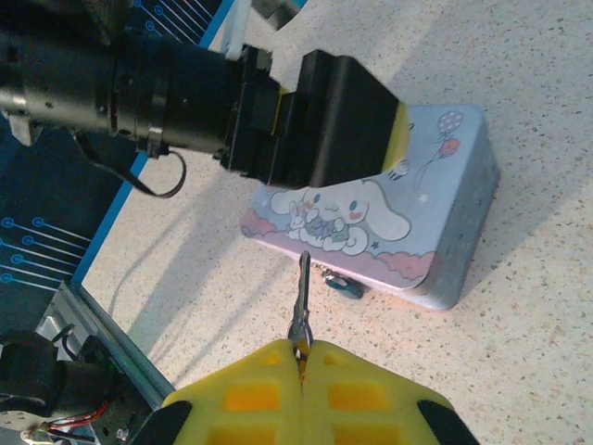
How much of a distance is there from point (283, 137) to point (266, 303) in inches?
9.40

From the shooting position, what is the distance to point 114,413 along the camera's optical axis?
1.419 feet

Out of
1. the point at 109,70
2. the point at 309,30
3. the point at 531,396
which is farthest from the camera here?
the point at 309,30

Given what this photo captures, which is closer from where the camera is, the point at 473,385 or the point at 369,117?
the point at 369,117

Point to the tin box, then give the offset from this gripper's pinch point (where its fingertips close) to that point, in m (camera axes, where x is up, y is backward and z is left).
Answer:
(408, 213), offset (0.043, -0.138, -0.069)

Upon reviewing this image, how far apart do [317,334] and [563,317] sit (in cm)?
18.1

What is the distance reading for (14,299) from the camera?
653mm

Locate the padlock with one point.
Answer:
(343,281)

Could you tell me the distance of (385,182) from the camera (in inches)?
9.80

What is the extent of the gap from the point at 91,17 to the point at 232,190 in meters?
0.337

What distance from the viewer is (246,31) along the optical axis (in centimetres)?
64.6

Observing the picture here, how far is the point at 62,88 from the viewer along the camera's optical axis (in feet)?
0.526

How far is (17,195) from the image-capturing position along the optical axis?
62.4cm

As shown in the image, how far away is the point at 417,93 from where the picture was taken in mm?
359

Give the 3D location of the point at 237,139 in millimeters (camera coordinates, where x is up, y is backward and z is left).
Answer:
(41, -170, 28)

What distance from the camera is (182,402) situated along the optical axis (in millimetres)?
63

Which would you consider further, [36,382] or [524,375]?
[36,382]

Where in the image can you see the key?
[302, 283]

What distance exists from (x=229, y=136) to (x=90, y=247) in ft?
2.157

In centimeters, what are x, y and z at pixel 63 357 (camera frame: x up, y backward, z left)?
(-20.9, -57.2, 37.3)
